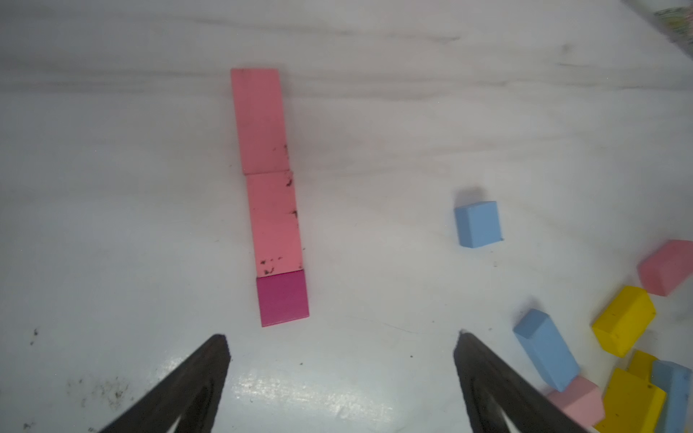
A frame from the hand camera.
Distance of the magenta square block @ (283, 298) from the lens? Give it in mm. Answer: 153
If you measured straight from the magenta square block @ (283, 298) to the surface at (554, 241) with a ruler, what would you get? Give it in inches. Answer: 9.6
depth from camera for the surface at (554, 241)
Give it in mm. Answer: 224
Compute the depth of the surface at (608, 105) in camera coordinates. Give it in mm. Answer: 239
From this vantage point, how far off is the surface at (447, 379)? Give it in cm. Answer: 19.8
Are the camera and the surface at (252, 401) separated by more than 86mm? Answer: Yes
